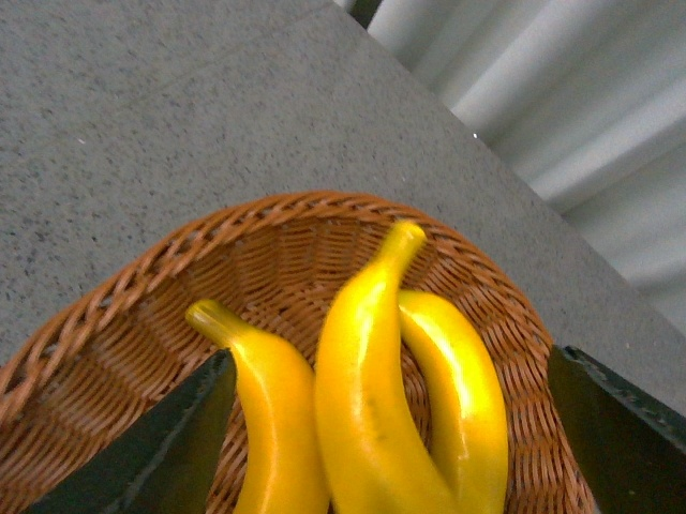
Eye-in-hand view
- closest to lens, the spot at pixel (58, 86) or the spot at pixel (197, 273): The spot at pixel (197, 273).
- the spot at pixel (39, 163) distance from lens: 236 millimetres.
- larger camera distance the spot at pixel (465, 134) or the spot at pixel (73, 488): The spot at pixel (465, 134).
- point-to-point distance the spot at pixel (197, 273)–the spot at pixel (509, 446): 202 millimetres.
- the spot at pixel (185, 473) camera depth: 76 millimetres.
